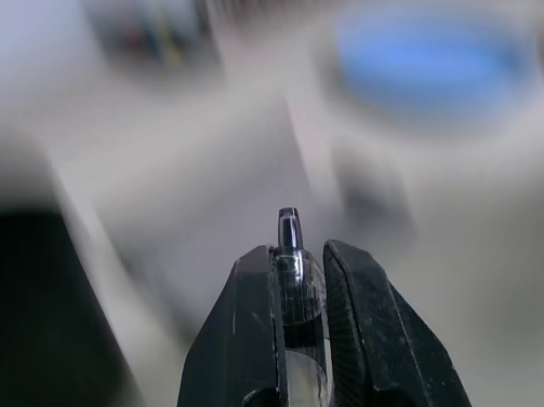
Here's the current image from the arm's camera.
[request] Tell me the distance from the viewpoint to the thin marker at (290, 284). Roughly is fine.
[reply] The thin marker at (290, 284) sits about 9 cm away.
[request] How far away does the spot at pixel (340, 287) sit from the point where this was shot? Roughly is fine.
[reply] I'd estimate 8 cm.
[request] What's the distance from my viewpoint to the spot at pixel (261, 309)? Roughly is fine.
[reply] That's 7 cm.
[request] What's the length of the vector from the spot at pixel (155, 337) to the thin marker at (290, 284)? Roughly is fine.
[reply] Roughly 17 cm in a straight line.
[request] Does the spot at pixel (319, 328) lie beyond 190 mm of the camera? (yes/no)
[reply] no
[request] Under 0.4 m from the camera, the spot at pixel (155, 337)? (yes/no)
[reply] yes
